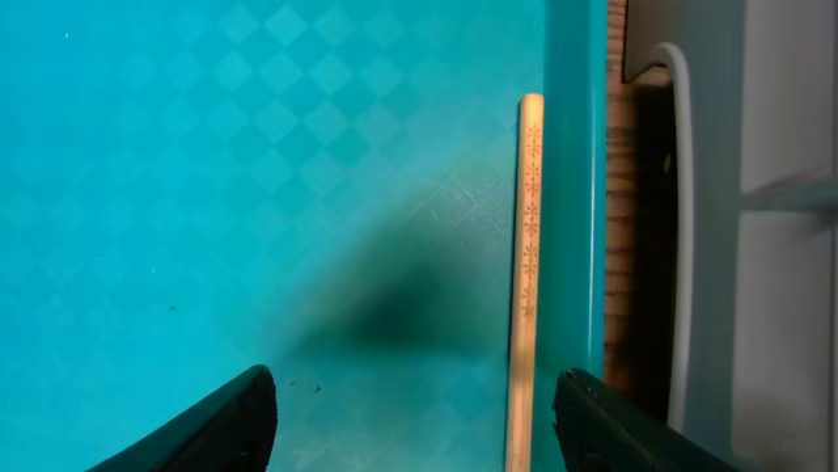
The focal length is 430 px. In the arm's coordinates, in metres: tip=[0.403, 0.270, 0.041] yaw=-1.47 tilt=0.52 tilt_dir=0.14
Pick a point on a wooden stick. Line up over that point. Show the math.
Wooden stick: pixel (528, 220)
Spot straight below the gripper: (418, 355)
Gap right in the image ≈ 0.035 m
Gap up in the image ≈ 0.044 m
Image right, in the arm's axes = (cos(yaw), sin(yaw)) = (cos(-1.47), sin(-1.47)) = (0.101, -0.995)
Image up, in the arm's axes = (-sin(yaw), cos(yaw)) = (0.995, 0.101)
Move = gap right × image right + gap up × image up = 0.035 × (0.101, -0.995) + 0.044 × (0.995, 0.101) = (0.047, -0.030) m
Target = tip + move = (0.403, 0.270) + (0.047, -0.030) = (0.450, 0.240) m
Length of the move = √(0.047² + (-0.030)²) = 0.056 m
Lined up before the move (within 0.02 m)? 0.056 ≥ 0.02, so no
